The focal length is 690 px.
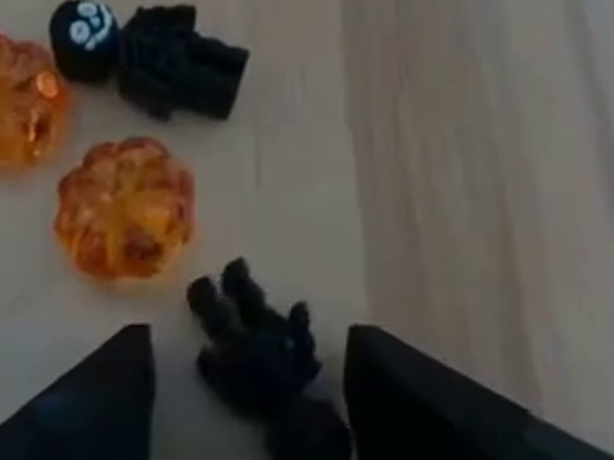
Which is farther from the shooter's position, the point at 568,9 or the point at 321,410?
the point at 568,9

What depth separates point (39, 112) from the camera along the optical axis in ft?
0.353

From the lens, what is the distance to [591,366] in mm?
125

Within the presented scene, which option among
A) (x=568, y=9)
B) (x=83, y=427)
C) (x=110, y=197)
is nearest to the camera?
(x=83, y=427)

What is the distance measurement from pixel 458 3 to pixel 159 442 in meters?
0.103

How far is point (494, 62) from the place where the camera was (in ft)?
0.466

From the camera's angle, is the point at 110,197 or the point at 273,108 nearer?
the point at 110,197

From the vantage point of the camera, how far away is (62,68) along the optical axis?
0.377 ft

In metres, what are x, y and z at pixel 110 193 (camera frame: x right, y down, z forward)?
(-0.030, -0.006, 0.101)

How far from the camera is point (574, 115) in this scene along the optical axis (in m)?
0.142

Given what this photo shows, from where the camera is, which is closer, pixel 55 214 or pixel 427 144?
pixel 55 214

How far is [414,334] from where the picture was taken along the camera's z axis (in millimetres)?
118

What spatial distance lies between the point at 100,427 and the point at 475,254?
3.07 inches

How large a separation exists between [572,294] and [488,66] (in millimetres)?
46

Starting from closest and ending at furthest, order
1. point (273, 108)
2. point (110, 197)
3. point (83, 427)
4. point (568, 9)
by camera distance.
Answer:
point (83, 427)
point (110, 197)
point (273, 108)
point (568, 9)

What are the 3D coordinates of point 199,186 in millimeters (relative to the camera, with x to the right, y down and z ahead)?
(-19, -7, 117)

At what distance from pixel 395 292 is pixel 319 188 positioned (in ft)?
0.072

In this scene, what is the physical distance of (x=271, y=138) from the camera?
124 millimetres

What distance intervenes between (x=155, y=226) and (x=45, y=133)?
27 millimetres

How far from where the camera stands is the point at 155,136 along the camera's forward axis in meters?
0.119

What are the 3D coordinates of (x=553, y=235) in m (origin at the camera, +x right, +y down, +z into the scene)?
(0.043, 0.001, 0.132)

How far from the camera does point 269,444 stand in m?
0.104

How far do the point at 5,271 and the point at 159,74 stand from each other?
0.136 ft
